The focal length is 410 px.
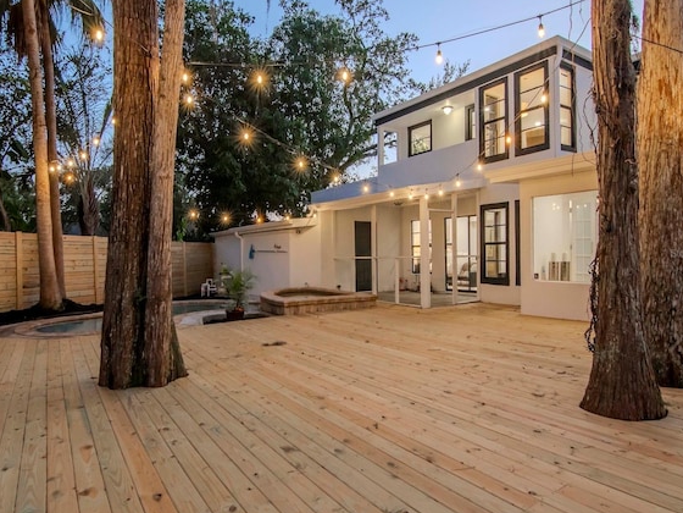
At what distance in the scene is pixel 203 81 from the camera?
572 inches

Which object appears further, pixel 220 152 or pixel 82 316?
pixel 220 152

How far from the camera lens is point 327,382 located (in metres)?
3.79

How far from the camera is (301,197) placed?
16105 millimetres

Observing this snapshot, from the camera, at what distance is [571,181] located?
6.83 metres

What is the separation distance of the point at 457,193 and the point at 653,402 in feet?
22.1

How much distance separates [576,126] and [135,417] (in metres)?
9.18

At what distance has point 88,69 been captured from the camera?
44.7ft

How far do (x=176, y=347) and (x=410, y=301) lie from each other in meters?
6.40

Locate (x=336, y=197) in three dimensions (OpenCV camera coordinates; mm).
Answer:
(-194, -1890, 13212)

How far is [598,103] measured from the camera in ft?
10.3

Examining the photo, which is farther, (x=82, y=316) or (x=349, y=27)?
(x=349, y=27)

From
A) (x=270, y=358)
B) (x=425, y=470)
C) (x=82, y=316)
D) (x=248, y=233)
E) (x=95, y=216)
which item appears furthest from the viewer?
(x=95, y=216)

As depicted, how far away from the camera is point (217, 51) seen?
13.9 m

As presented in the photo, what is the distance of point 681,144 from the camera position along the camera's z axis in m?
3.80

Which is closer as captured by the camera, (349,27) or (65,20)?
(65,20)

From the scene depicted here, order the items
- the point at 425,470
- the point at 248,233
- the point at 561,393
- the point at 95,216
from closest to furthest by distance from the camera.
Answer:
the point at 425,470 → the point at 561,393 → the point at 248,233 → the point at 95,216

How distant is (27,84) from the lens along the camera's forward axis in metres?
11.4

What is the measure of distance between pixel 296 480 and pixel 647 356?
256 cm

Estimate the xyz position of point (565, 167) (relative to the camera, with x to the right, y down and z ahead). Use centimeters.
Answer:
(349, -139, 661)

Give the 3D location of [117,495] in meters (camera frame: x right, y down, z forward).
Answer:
(-1.08, 1.15, 1.97)

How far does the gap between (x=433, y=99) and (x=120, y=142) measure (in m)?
8.44

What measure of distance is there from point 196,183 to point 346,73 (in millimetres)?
9480
